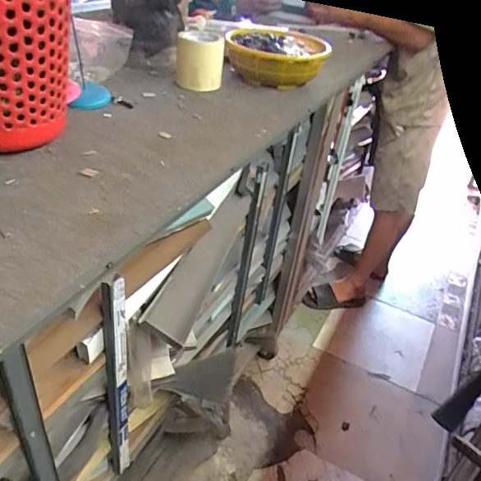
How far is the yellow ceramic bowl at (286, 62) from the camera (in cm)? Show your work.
Edges: (224, 38), (331, 54)
Actual size: about 23.5 cm
Size in pixels = sqrt((331 - 224)^2 + (54 - 38)^2) = 108 px
Focal length: about 480 px
Distance from the camera = focal length * actual size / size in pixels = 480 * 23.5 / 108 = 104.4 cm
